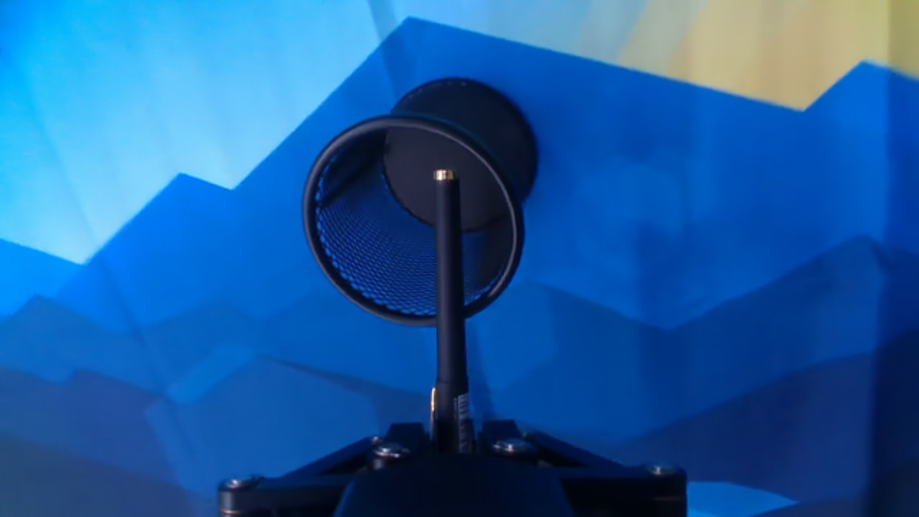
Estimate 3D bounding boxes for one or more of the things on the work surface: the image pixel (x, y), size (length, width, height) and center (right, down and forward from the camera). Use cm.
black mesh pen cup: [369, 201]; [8.9, 8.5, 10.1]; [-1.0, -3.2, 29.4] cm

